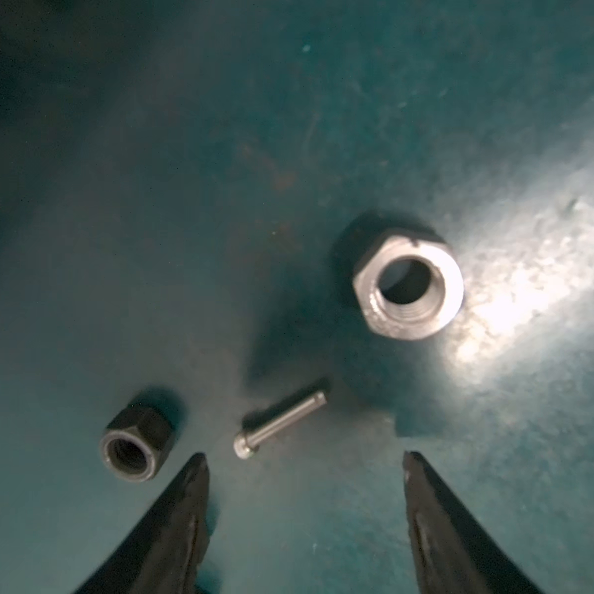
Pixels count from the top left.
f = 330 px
If the robot clears objects from right to left in the image, which does it pick first, the silver nut at (411, 316) or the thin silver screw at (249, 440)? Answer in JSON.
Answer:
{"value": "the silver nut"}
To tow the silver nut at (411, 316) toward the nearer side edge of the picture, do you pull it right? Answer in JSON.
Answer:
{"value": "yes"}
Trimming the picture strip by strip from its bottom, does the silver nut at (411, 316) survive longer than the thin silver screw at (249, 440)? Answer in JSON.
Answer:
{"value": "yes"}
